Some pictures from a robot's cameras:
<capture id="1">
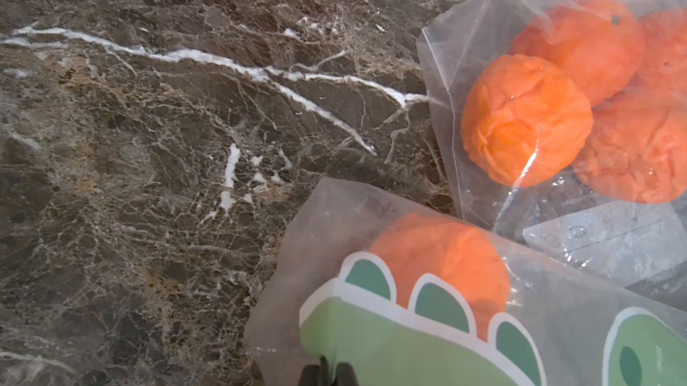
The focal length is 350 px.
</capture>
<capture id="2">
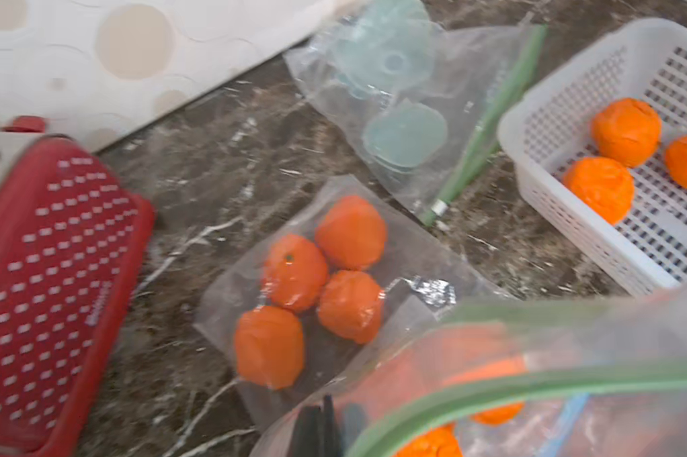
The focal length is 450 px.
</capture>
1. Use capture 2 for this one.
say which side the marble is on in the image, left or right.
left
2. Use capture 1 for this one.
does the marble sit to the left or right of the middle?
left
